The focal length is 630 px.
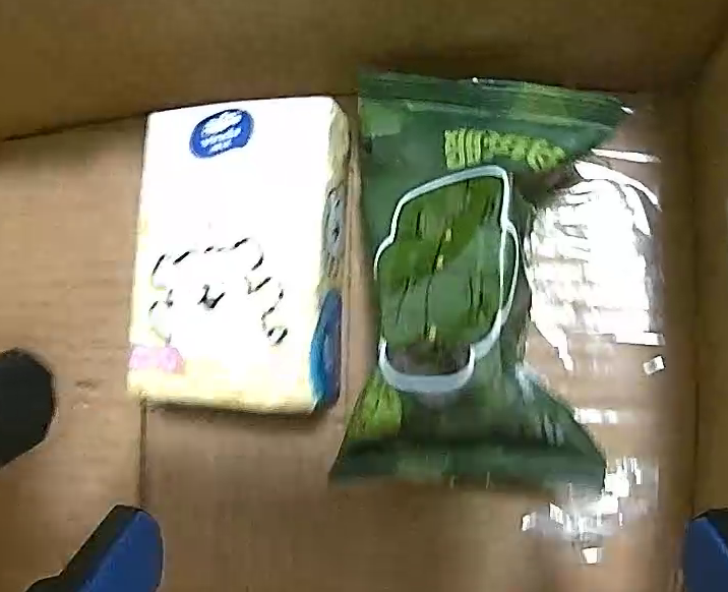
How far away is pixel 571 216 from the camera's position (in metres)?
0.203

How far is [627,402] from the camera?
0.646 ft

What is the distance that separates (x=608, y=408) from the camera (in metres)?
0.198

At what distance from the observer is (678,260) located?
7.70 inches

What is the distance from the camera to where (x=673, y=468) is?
19.2 cm

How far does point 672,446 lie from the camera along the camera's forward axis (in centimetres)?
19.3

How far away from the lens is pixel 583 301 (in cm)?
20.0

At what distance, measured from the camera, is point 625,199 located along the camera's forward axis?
20.0 cm
